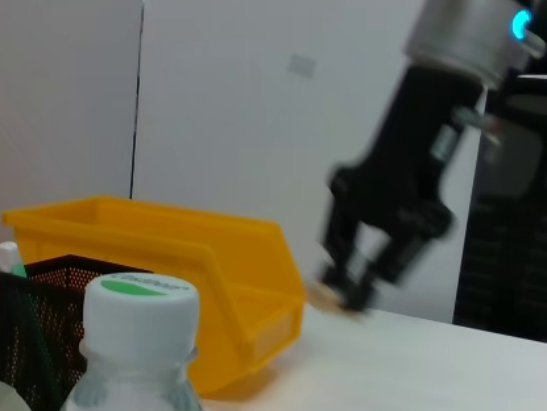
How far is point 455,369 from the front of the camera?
718mm

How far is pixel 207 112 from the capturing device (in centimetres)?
94.6

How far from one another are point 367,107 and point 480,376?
334 millimetres

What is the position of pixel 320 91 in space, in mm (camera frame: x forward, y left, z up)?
(914, -53, 128)

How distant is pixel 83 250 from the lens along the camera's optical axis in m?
0.597

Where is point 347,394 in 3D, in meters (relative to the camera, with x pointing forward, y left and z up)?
(0.630, -0.058, -0.149)

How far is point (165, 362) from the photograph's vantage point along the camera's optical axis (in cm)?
20.9

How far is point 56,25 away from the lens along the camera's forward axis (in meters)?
0.773

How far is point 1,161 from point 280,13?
36.2cm

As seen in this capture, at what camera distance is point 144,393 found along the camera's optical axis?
0.687ft

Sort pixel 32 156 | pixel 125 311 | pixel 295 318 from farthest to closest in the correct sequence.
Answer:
pixel 32 156 → pixel 295 318 → pixel 125 311

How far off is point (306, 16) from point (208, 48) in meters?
0.117

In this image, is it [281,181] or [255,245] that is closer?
[255,245]

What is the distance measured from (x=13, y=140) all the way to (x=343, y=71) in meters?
0.371

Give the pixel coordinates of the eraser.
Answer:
[334, 297]

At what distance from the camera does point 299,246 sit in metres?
0.945

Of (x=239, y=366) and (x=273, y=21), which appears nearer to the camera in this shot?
(x=239, y=366)

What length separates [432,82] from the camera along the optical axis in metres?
0.453
